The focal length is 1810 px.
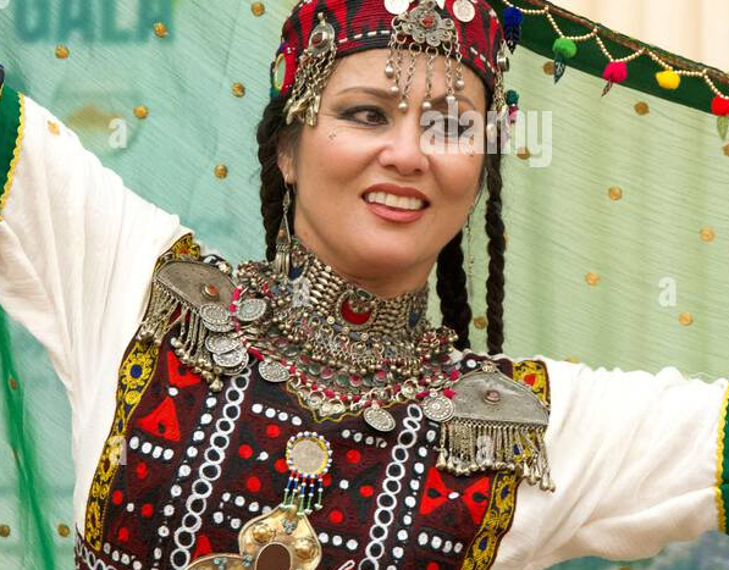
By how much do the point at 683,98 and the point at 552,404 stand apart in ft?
1.39

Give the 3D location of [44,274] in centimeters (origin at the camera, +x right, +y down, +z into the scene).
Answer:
(-34, -1, 195)

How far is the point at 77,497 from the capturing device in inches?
76.1

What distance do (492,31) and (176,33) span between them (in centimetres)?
41

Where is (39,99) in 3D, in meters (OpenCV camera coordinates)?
(-0.37, -0.21, 2.11)

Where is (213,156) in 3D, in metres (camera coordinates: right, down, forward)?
(-0.18, -0.15, 2.16)

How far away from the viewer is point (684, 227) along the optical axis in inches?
84.7

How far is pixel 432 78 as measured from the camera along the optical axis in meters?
1.90

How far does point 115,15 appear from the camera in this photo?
7.03 ft

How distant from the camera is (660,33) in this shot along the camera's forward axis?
319 centimetres

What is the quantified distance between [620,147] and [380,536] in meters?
0.59

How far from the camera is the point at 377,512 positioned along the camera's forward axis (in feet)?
6.13

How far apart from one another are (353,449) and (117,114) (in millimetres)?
526

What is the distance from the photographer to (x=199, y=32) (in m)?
2.16

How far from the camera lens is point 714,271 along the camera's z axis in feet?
7.08

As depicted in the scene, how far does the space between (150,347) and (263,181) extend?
0.78 feet

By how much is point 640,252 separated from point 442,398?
385 mm

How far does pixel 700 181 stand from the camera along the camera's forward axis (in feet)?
7.02
